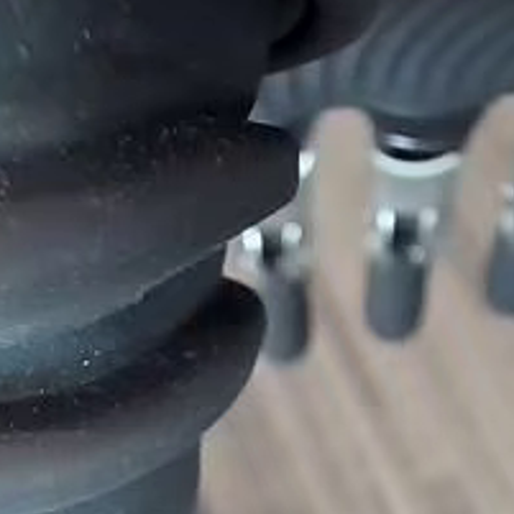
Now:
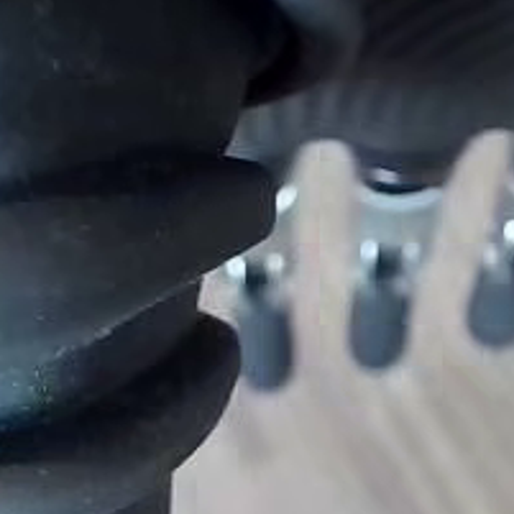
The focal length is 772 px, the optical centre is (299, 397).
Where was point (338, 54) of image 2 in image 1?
on the gripper
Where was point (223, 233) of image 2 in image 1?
on the gripper
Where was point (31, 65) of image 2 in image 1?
on the gripper
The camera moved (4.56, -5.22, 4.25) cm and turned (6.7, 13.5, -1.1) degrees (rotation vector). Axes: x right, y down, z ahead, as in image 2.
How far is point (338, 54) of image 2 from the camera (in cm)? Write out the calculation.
Match in image 1: it moves with the camera, so can't triangulate
Estimated depth: about 6.4 cm
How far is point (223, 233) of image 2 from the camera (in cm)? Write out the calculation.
Match in image 1: it moves with the camera, so can't triangulate
Estimated depth: about 6.3 cm
